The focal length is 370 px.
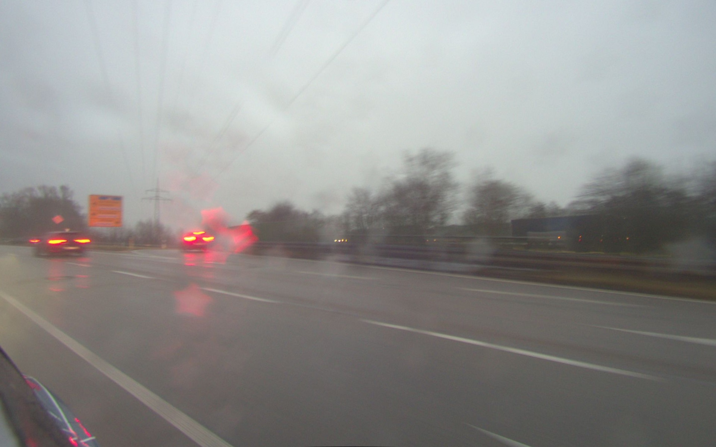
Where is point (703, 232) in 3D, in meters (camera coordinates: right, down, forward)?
(21.12, 0.58, 22.37)

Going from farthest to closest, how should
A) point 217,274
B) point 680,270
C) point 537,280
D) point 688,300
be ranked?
point 217,274, point 537,280, point 680,270, point 688,300

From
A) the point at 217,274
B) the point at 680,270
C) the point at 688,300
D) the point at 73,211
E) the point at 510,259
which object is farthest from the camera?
the point at 73,211

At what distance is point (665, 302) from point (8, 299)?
14.0 m

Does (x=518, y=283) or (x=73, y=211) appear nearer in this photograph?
(x=518, y=283)

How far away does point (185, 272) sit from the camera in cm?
1279

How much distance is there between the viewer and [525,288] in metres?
8.54

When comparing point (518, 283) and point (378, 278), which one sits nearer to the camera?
point (518, 283)

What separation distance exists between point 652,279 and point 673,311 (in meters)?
0.80

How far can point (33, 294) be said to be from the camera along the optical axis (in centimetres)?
866

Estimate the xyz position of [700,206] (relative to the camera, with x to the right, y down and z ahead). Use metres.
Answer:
(21.50, -0.95, 22.99)

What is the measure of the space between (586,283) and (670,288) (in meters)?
1.55

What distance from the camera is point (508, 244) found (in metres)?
11.3

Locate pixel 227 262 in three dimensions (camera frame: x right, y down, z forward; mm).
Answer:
(-5580, 1743, 16648)

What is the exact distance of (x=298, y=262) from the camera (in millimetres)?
16515

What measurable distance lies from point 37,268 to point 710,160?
4790 centimetres

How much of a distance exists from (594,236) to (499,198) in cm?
979

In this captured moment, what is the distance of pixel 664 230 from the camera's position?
22634 millimetres

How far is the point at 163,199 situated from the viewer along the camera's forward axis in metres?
35.3

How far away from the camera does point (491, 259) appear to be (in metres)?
11.7

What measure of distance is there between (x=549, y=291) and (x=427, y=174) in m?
22.7

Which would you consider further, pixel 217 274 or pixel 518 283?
pixel 217 274

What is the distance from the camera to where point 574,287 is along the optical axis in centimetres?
893
